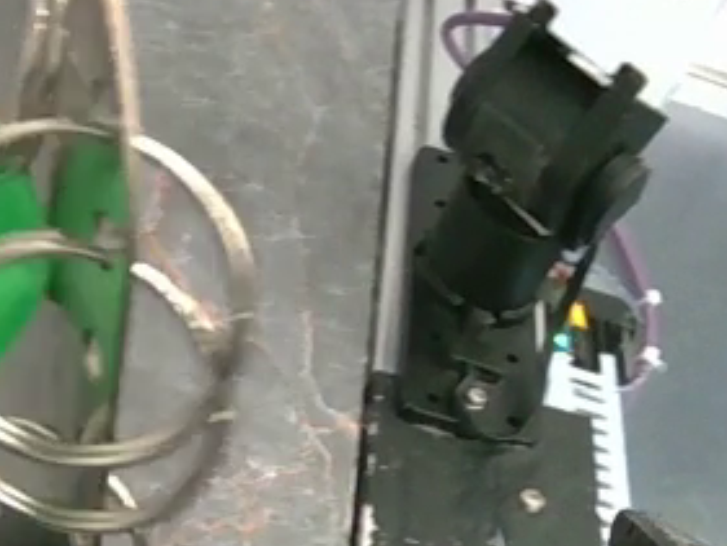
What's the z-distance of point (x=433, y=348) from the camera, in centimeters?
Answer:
53.6 centimeters.
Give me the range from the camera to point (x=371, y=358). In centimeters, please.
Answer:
53.7 centimeters.
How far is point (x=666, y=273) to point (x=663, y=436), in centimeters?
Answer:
12.9 centimeters.
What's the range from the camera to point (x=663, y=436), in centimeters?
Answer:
56.1 centimeters.
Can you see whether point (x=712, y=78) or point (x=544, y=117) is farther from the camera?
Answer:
Point (x=712, y=78).
